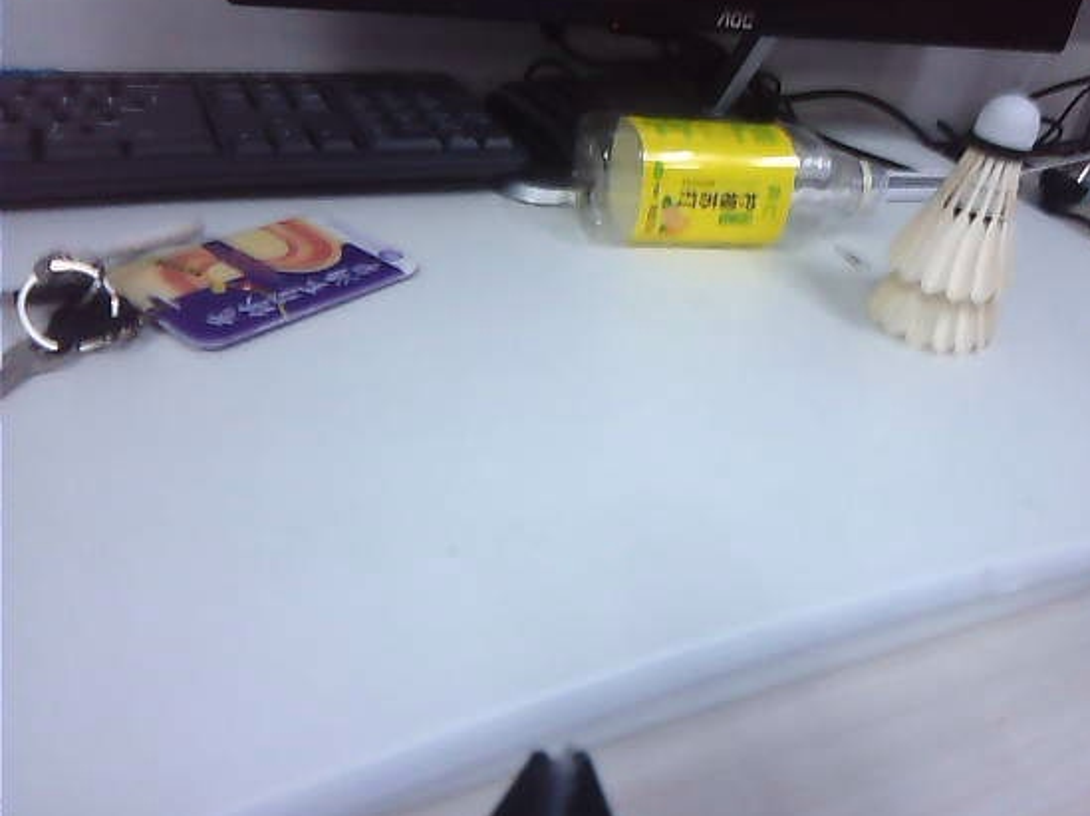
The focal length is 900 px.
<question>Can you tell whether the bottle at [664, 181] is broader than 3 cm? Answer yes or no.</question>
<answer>Yes.</answer>
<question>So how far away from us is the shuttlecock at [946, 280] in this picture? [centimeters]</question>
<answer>About 41 cm.</answer>
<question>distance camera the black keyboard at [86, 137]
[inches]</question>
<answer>About 16 in.</answer>
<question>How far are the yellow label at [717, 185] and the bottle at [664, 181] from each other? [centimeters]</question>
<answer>About 3 cm.</answer>
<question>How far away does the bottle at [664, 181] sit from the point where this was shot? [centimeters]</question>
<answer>About 45 cm.</answer>
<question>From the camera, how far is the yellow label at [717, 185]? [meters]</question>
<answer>About 0.45 m.</answer>
